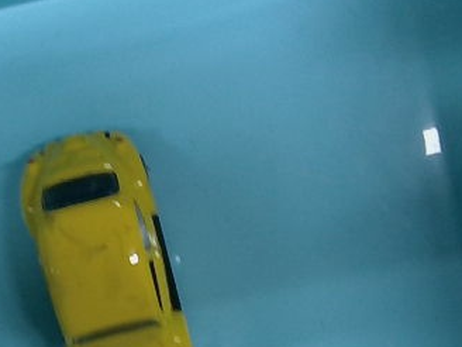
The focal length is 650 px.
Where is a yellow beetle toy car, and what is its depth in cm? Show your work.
Position in the image: (90, 215)
Opposite edges: (48, 287), (166, 256)
Size in the image = sqrt((166 - 48)^2 + (287 - 256)^2) = 122 px
Actual size ≈ 4.3 cm
Distance = focal length * actual size / size in the image = 650 * 4.3 / 122 = 22.9 cm
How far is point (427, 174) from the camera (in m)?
0.25
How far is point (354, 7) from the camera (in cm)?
24.5
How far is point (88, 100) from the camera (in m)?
0.25
